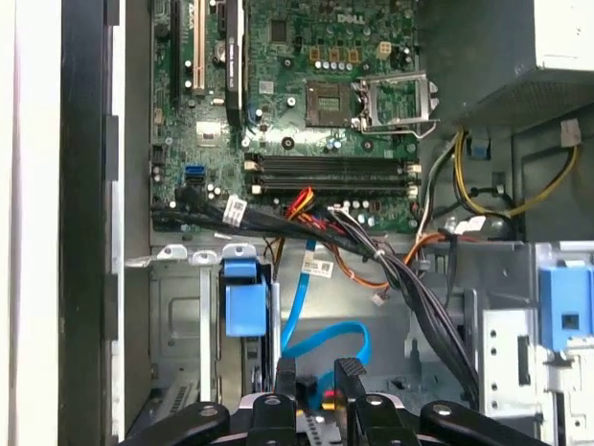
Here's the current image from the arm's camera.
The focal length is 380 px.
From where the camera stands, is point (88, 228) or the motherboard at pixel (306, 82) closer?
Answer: Going with point (88, 228).
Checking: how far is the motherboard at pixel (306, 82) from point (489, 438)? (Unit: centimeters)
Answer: Estimated: 32.0 cm.
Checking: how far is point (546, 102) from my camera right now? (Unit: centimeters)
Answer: The camera is 28.6 cm from point (546, 102).
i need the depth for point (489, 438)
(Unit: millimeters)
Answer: I'd say 96 mm.
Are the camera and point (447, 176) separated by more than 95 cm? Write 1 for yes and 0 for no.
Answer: 0
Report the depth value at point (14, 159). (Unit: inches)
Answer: It's 13.1 in away.
